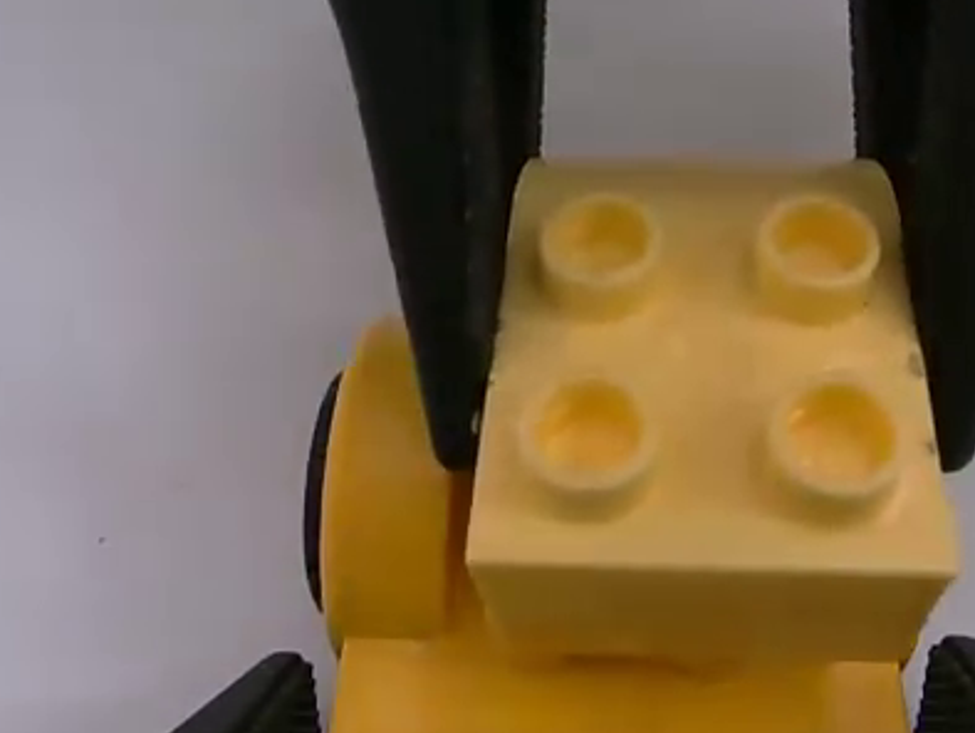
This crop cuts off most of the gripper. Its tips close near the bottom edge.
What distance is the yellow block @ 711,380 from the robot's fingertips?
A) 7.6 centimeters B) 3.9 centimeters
B)

